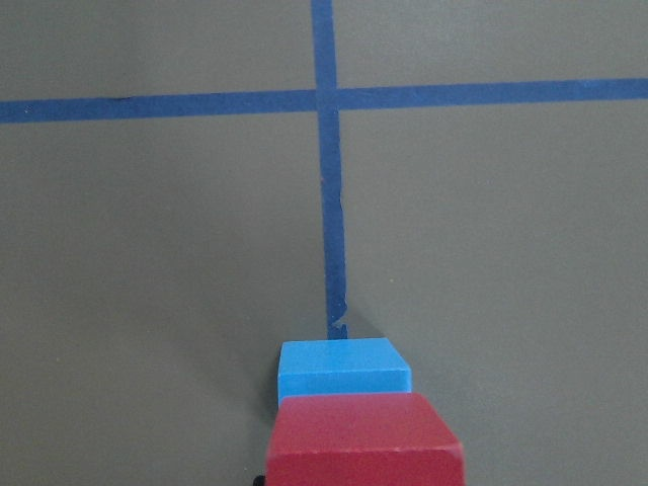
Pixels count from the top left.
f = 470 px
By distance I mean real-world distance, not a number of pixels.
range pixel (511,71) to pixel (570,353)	14 cm
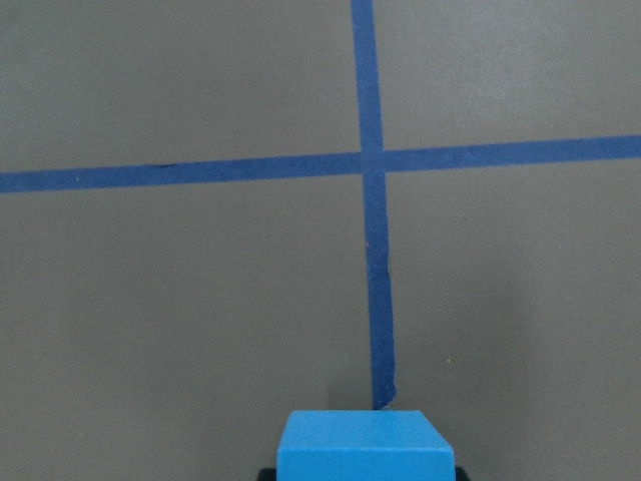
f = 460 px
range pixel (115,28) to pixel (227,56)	6 cm
